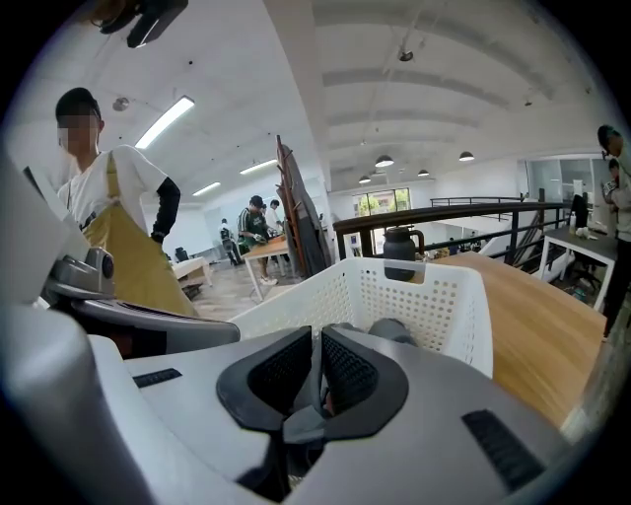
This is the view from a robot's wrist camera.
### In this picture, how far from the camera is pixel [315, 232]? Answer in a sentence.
I'd estimate 111.8 cm.

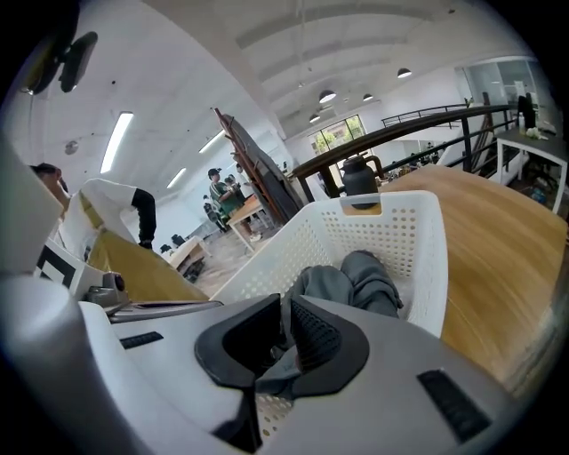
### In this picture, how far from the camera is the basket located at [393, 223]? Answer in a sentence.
I'd estimate 19.3 cm.

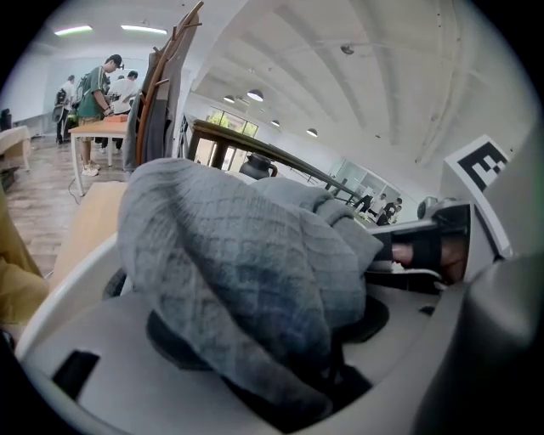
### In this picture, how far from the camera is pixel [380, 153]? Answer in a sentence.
I'd estimate 404.1 cm.

